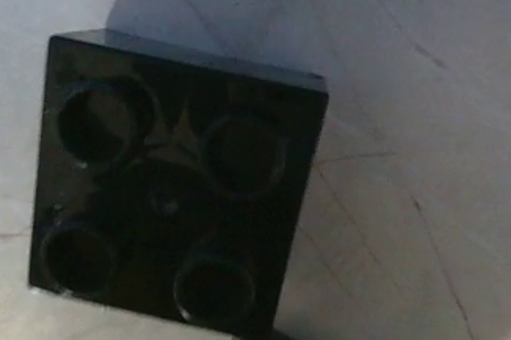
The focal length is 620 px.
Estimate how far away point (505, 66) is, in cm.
8.1
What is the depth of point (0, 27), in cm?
8.6
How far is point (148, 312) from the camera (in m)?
0.077
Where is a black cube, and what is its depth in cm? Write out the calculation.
Location: (174, 159)
Endpoints: (39, 154), (298, 210)
Span in the image = √((298 - 39)² + (210 - 154)²) = 265 px
Real span ≈ 3.0 cm
Depth = focal length · real span / span in the image = 620 · 3.0 / 265 = 7.0 cm
